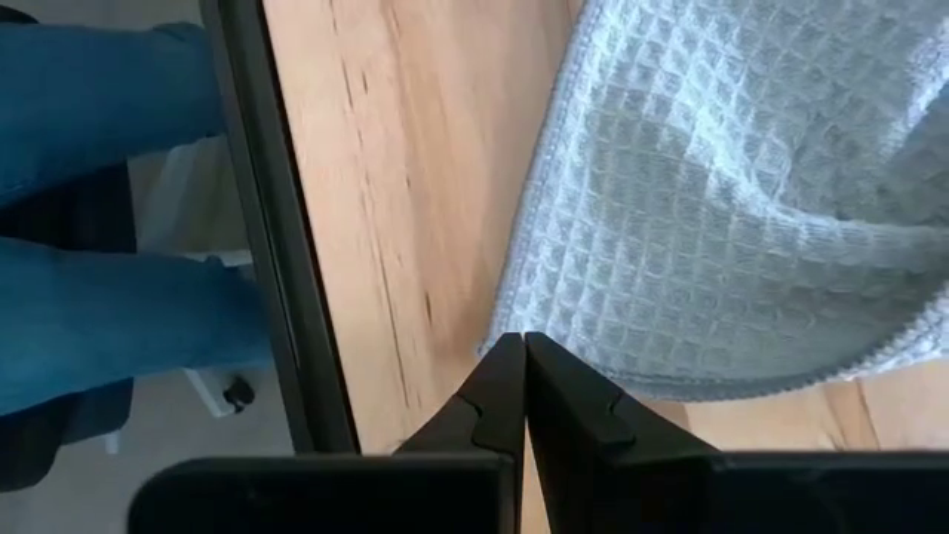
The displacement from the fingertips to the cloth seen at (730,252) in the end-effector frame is 48 millimetres right, 20 millimetres up and 10 millimetres forward.
